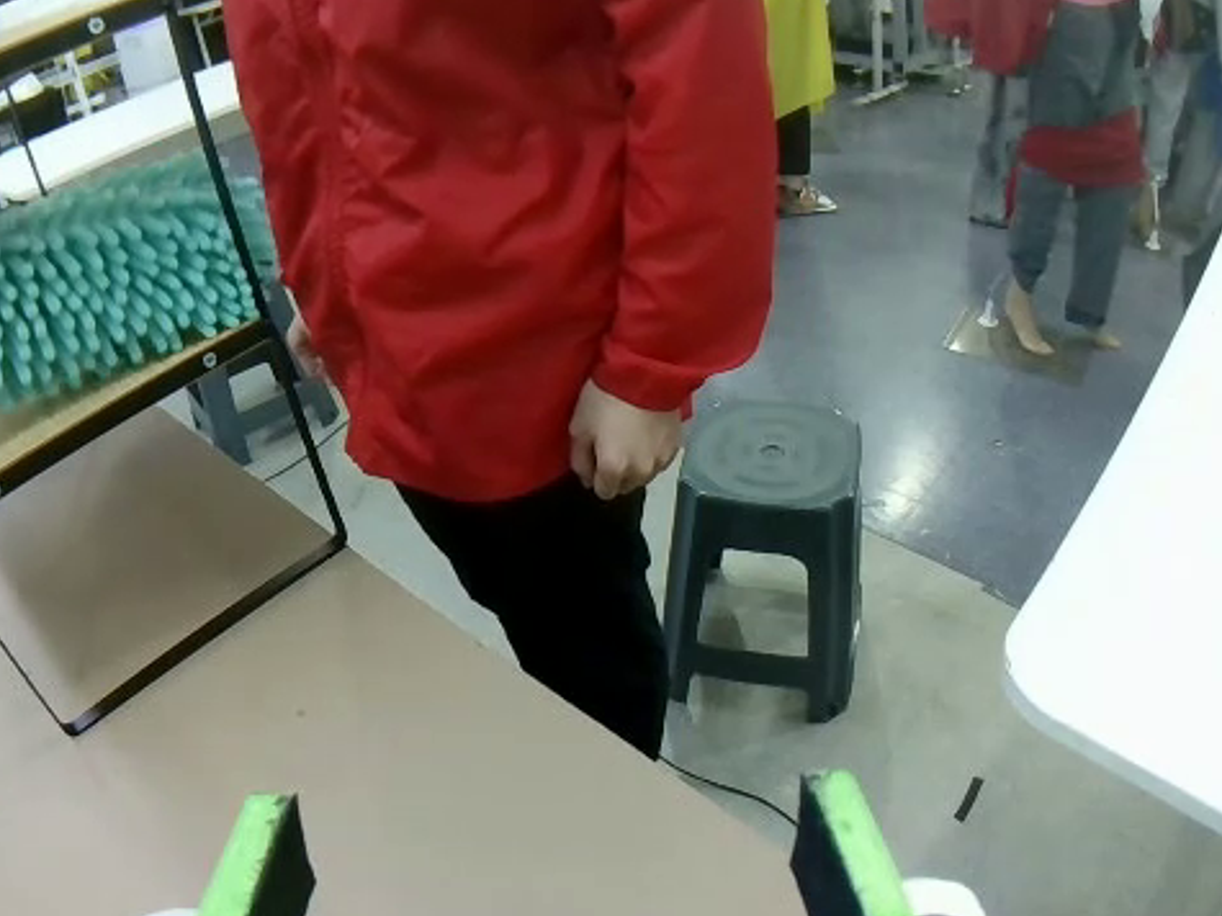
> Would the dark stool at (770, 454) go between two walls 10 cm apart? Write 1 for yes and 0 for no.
0
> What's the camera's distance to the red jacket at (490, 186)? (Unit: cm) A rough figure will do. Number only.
57
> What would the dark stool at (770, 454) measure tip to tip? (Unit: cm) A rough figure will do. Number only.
44
